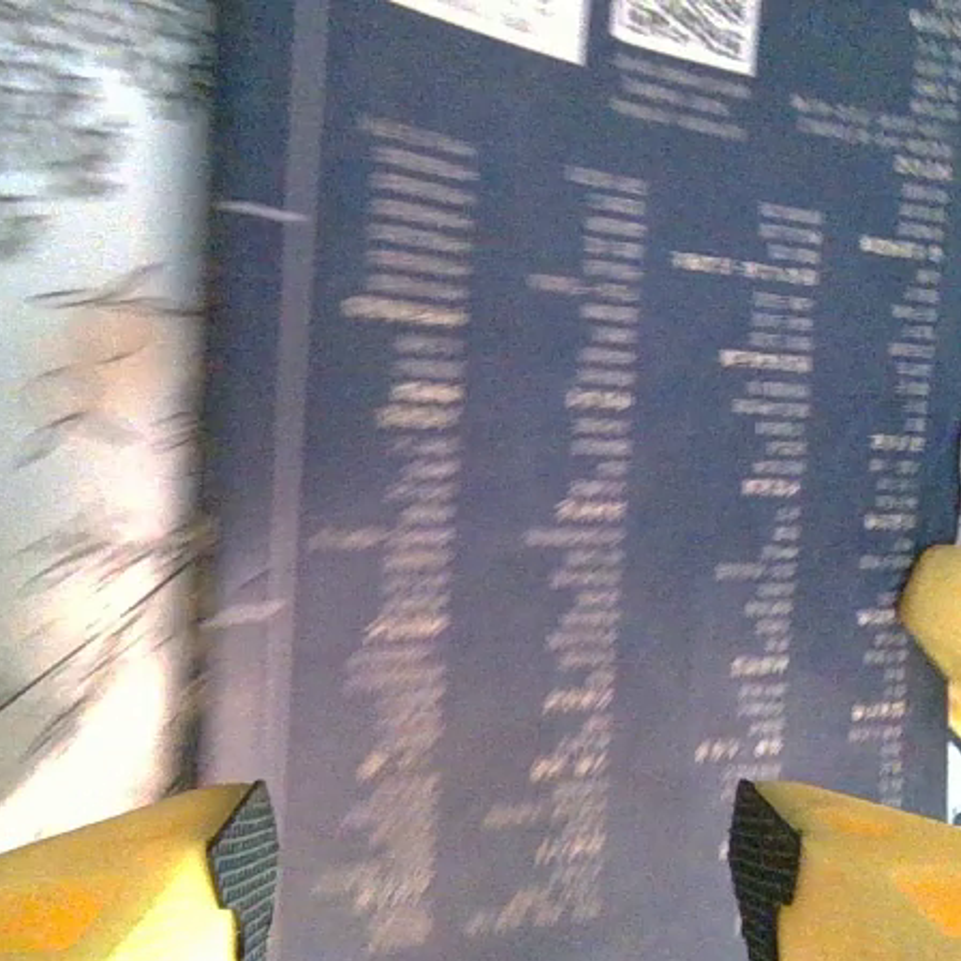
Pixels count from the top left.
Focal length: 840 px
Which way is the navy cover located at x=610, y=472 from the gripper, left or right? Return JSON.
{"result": "right"}
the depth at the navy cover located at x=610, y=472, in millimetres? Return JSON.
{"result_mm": 129}
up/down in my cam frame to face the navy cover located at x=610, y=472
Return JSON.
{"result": "up"}
